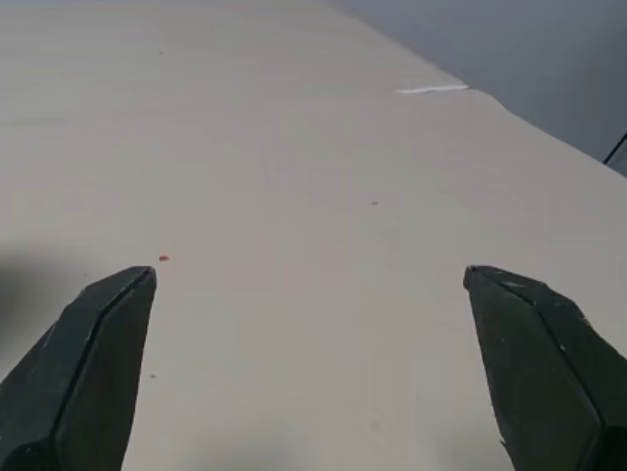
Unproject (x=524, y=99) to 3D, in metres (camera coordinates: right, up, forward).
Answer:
(0.582, 0.379, 1.734)

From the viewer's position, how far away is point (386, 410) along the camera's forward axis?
192 millimetres

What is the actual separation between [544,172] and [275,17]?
0.50 metres

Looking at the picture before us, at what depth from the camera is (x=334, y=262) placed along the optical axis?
0.27 meters

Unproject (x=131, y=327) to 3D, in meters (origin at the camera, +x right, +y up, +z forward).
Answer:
(-0.033, -0.017, 0.107)

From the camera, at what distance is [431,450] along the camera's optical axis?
0.18 m

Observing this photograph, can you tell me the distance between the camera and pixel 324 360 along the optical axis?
0.21 meters

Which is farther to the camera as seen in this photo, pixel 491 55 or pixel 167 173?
pixel 491 55

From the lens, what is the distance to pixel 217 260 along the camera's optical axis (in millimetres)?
263

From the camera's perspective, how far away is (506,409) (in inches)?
4.28

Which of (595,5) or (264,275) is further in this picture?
(595,5)

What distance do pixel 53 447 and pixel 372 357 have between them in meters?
0.15

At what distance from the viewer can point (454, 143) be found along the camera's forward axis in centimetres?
39.4

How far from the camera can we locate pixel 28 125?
40.3 centimetres

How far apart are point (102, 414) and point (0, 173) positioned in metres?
0.29

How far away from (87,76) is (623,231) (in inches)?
16.80

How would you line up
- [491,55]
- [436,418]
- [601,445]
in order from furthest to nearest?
[491,55] > [436,418] > [601,445]

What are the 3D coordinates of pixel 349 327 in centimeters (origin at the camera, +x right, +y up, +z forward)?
(1.3, -3.4, 22.8)

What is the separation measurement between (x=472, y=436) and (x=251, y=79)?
0.39 metres

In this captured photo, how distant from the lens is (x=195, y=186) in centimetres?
32.8

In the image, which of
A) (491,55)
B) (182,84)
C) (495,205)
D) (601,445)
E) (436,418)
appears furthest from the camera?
(491,55)

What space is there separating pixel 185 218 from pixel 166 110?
0.17 m

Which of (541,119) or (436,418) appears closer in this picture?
(436,418)
